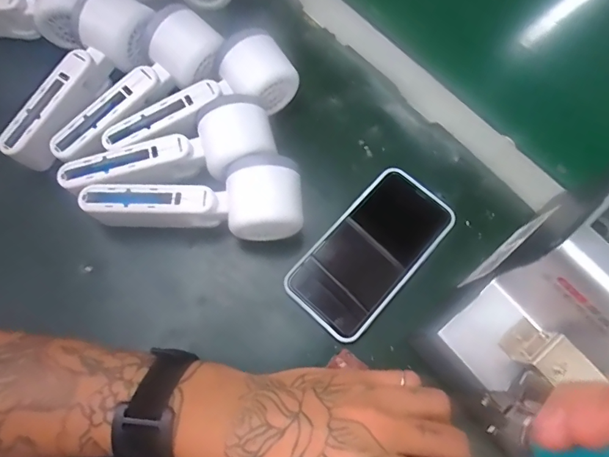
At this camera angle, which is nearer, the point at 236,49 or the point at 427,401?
the point at 427,401

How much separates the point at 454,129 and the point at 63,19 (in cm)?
35.0

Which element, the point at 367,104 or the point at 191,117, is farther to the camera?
the point at 367,104

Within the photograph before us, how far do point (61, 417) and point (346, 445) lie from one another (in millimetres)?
161

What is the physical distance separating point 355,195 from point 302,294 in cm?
9.6

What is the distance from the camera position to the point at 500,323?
10.49 inches

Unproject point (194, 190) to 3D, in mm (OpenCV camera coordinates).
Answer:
(-82, -28, 324)

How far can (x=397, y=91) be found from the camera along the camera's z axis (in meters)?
0.403

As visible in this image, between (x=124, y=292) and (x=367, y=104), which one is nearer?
(x=124, y=292)

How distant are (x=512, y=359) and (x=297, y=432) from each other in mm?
135

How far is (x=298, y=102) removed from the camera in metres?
0.407

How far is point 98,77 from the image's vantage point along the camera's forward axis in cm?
35.4

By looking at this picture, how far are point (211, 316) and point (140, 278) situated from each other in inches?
2.55

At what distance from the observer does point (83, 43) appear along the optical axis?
0.356m

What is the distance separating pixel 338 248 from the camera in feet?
1.169

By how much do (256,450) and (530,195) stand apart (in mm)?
294

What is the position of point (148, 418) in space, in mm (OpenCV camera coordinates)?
(-87, 105, 240)

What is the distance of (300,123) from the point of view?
40.2 cm

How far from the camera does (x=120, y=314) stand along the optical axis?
1.109 feet

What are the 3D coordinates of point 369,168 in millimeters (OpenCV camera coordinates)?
(57, -53, 381)

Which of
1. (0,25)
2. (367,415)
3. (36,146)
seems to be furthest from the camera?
(0,25)

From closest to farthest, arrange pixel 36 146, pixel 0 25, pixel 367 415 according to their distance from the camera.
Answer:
1. pixel 367 415
2. pixel 36 146
3. pixel 0 25

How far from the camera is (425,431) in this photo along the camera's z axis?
0.234 meters
